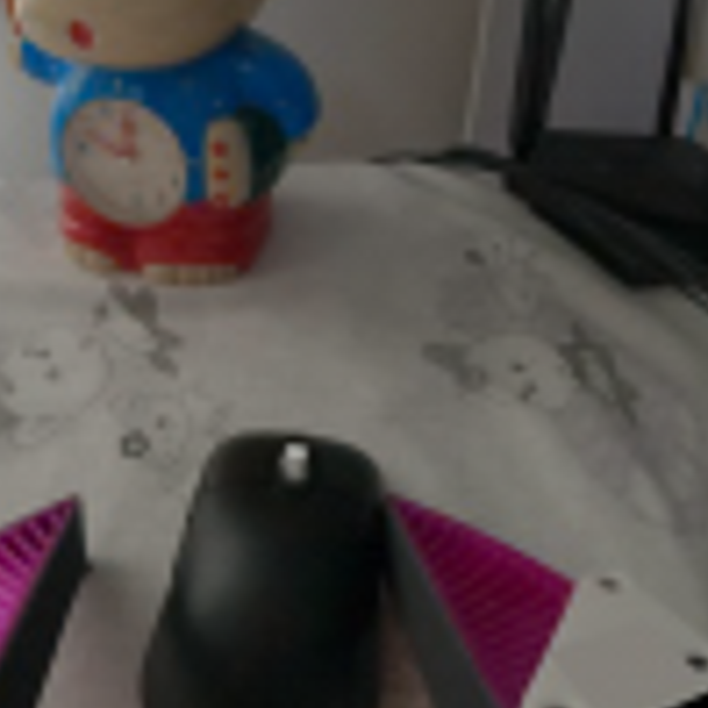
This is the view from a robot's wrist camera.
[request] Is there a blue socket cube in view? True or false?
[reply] false
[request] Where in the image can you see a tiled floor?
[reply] not in view
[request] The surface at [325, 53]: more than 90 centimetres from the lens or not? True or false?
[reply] false
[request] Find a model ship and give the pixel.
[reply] can't see any model ship
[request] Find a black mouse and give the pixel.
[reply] [268, 597]
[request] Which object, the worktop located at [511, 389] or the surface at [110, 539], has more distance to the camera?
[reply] the worktop located at [511, 389]
